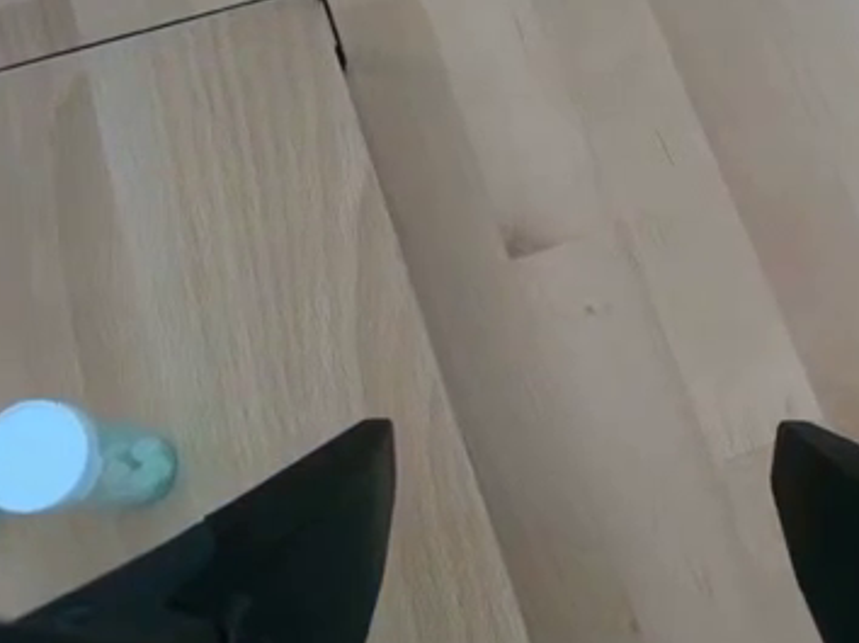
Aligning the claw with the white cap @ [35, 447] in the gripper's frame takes 0.126m left and 0.035m down.
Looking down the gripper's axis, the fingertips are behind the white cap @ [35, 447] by 0.067m.
